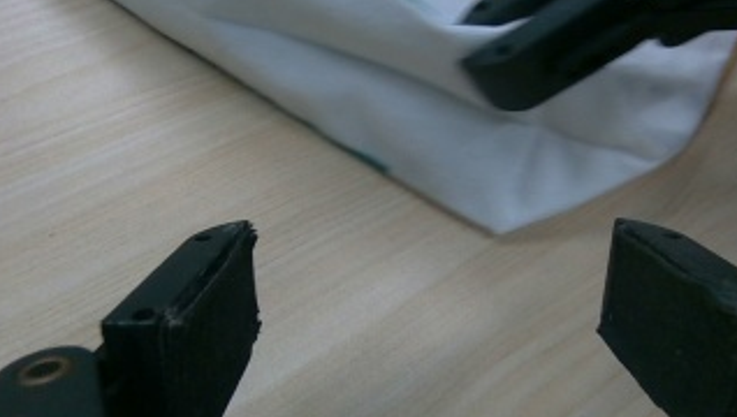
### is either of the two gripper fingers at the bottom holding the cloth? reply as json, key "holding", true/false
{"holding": false}

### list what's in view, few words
white cloth, wooden surface, black gripper fingers, another black gripper part

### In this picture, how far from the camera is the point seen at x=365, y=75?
7.3 inches.

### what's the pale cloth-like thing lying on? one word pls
table

